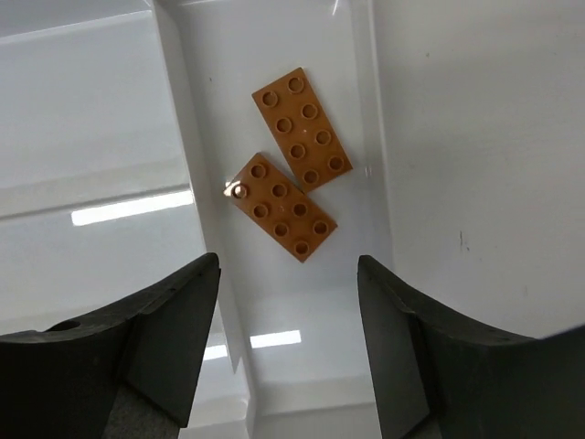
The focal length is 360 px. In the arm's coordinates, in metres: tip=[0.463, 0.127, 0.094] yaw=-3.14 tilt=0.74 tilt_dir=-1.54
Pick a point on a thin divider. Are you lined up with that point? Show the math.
Thin divider: at (183, 137)
Spot straight below the gripper: (293, 235)
Gap right in the image ≈ -0.064 m
Gap up in the image ≈ 0.056 m
Image right, in the arm's axes = (cos(yaw), sin(yaw)) = (cos(-3.14), sin(-3.14)) = (-1.000, -0.002)
Image up, in the arm's axes = (-sin(yaw), cos(yaw)) = (0.002, -1.000)
Move = gap right * image right + gap up * image up = -0.064 * (-1.000, -0.002) + 0.056 * (0.002, -1.000) = (0.064, -0.056) m
New position = tip + move = (0.463, 0.127) + (0.064, -0.056) = (0.527, 0.071) m
Length of the move = sqrt(0.064^2 + (-0.056)^2) = 0.085 m
Lined up (within 0.02 m)? 0.085 >= 0.02, so no
